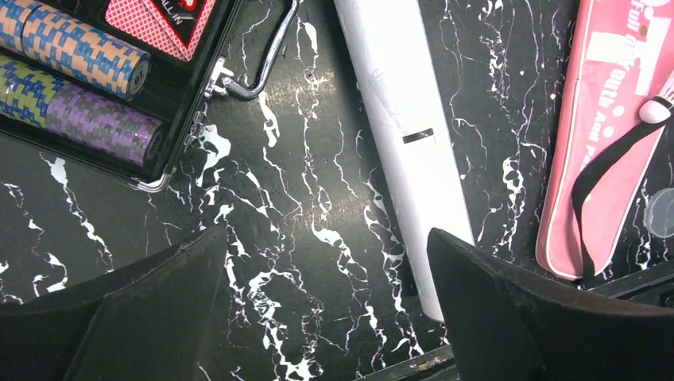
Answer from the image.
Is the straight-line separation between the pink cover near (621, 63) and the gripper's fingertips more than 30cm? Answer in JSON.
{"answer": true}
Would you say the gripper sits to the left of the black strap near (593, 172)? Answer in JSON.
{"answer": true}
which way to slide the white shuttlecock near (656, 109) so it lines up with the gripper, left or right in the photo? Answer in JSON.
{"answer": "left"}
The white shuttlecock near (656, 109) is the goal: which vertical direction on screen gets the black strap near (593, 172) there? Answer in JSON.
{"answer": "up"}
